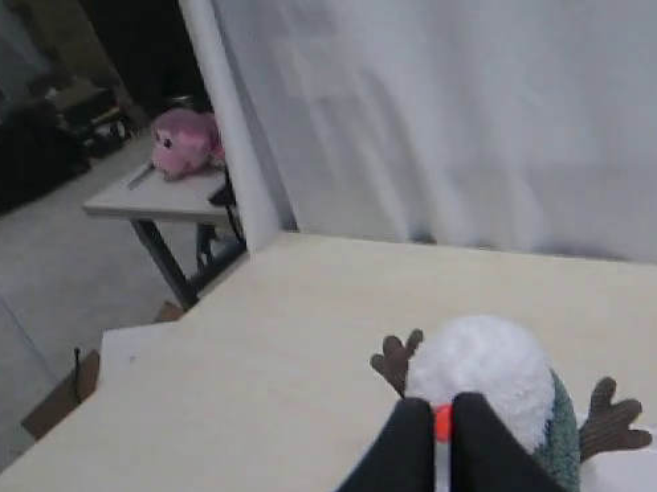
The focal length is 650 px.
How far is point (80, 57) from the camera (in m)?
3.909
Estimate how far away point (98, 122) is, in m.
3.831
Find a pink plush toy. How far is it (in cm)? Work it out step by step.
Position in the image: (186, 142)
Endpoints: (176, 109), (191, 173)
Span in the image = √((191 - 176)² + (173 - 109)²) = 66 px
Physical span ≈ 12.3 cm
Depth = focal length × physical span / span in the image = 650 × 12.3 / 66 = 121.1 cm
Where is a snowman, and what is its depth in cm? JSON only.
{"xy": [490, 370], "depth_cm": 41.1}
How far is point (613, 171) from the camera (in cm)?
72.8
